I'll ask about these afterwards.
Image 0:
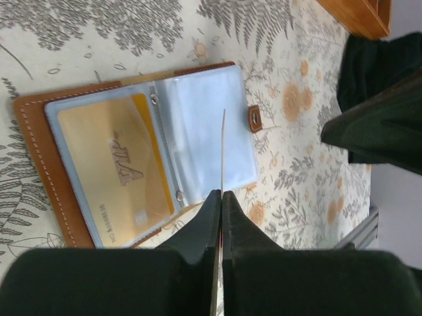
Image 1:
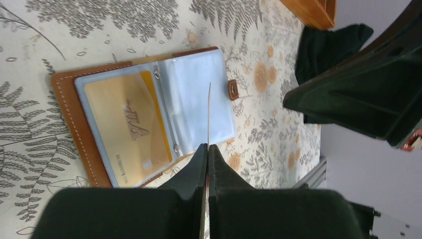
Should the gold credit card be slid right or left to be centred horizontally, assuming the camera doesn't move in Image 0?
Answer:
right
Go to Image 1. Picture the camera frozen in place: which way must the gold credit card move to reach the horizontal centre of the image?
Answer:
right
